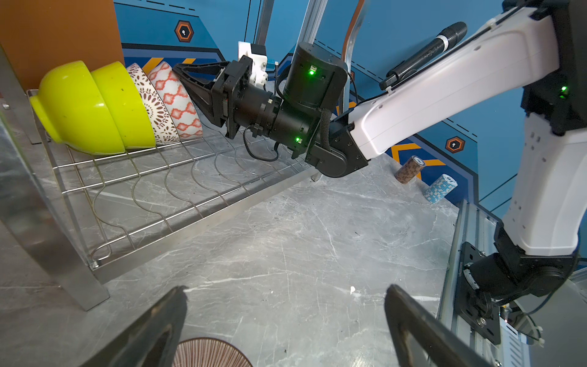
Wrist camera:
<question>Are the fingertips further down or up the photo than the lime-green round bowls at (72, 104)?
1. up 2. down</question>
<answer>2</answer>
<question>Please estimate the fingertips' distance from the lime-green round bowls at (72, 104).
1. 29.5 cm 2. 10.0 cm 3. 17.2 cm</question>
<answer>1</answer>
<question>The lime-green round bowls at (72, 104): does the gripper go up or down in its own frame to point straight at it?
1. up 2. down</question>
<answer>1</answer>
